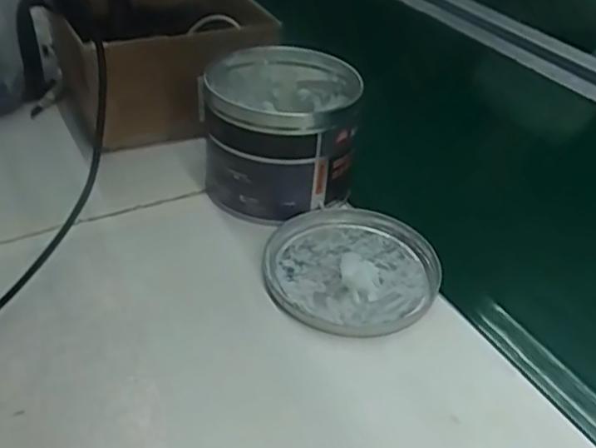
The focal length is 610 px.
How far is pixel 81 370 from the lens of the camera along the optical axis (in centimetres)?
37.7

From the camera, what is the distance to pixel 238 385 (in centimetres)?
37.6

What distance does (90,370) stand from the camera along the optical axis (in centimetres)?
37.7

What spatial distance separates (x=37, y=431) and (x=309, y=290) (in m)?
0.199

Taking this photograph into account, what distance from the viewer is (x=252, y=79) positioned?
55.9 centimetres

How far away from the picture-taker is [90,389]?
367mm

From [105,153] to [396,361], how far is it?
12.58 inches

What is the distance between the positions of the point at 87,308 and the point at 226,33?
28.9cm

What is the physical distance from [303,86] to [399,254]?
0.607ft

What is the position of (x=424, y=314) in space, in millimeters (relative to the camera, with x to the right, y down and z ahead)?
(89, 63, 430)

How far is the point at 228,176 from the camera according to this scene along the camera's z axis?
493mm

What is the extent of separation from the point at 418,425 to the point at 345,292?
11.2 centimetres

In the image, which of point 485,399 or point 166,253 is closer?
point 485,399

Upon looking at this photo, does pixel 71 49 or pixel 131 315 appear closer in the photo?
pixel 131 315

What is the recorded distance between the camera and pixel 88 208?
1.590 feet

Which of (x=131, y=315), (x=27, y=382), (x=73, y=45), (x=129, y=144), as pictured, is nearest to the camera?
(x=27, y=382)

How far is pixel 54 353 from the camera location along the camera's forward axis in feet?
1.264

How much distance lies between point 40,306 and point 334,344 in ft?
0.647

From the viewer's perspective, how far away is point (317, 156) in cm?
47.1

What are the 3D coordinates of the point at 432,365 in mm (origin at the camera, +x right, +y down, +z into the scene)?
(86, 91, 393)

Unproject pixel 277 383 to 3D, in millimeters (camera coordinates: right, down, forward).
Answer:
(-13, 99, 381)

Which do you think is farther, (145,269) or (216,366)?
(145,269)

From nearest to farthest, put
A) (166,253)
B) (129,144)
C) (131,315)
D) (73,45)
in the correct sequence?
1. (131,315)
2. (166,253)
3. (73,45)
4. (129,144)
